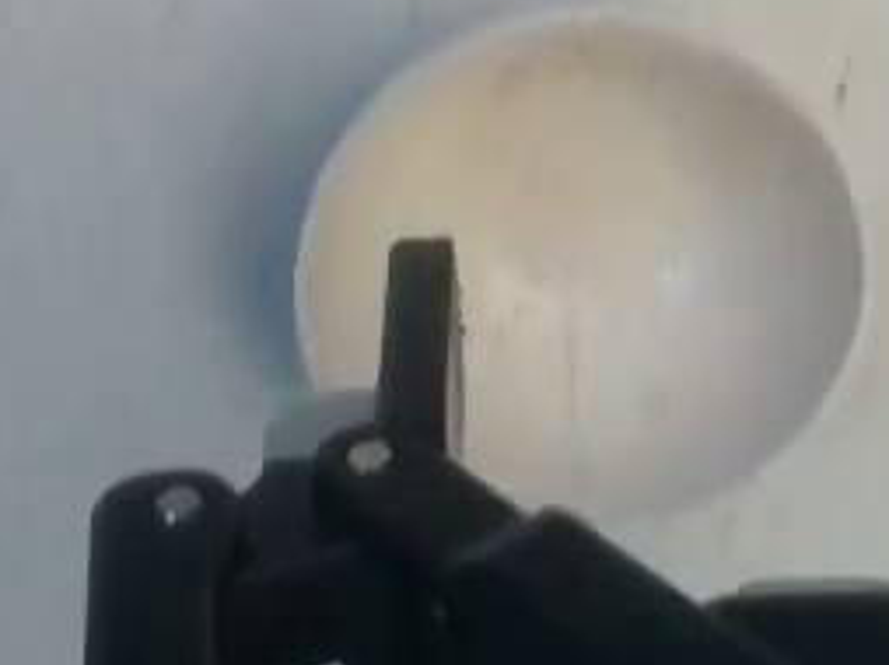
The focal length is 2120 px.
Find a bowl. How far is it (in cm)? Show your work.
Position in the image: (596, 257)
Endpoints: (351, 123), (827, 391)
Size in pixels = sqrt((827 - 351)^2 + (391 - 123)^2) = 546 px
True size ≈ 11.7 cm
Depth = focal length * true size / size in pixels = 2120 * 11.7 / 546 = 45.4 cm
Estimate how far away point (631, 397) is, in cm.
48.9
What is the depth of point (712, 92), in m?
0.46
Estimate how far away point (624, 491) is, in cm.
47.8
